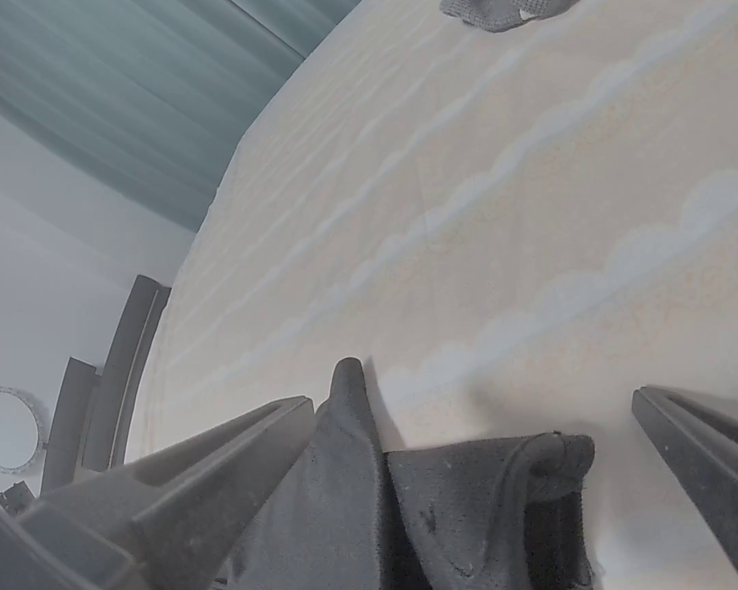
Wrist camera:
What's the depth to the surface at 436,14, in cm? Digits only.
30.2
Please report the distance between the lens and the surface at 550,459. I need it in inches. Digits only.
3.5
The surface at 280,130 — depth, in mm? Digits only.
690
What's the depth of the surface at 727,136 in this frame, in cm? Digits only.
6.8
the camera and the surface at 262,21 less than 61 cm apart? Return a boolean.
False
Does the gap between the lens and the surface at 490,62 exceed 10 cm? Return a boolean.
True
